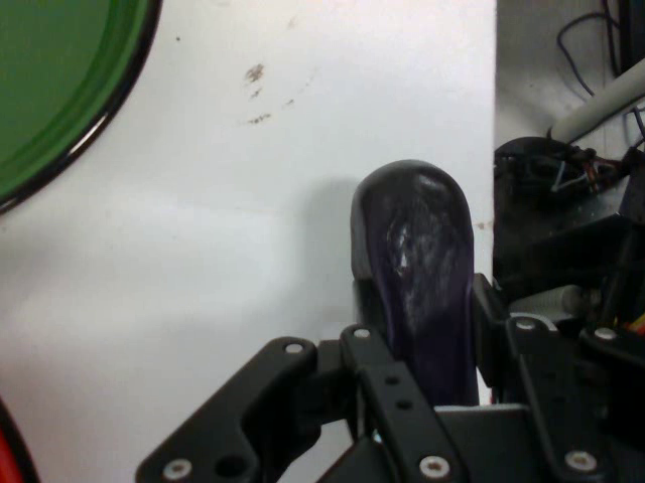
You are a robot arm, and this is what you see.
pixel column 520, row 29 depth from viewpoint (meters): 0.912
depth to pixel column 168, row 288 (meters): 0.245
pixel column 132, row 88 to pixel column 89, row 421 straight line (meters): 0.130
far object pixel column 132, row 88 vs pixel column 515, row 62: pixel column 515, row 62
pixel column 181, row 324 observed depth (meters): 0.244
